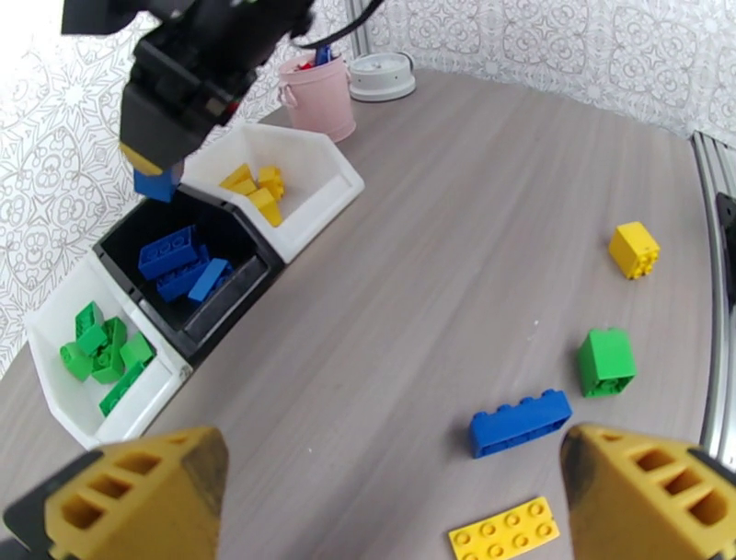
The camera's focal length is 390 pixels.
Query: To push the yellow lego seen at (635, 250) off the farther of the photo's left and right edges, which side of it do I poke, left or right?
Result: Right.
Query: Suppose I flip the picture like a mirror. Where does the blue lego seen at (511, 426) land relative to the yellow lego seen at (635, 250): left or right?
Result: Right.
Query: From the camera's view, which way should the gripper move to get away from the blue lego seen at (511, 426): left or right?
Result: Left.
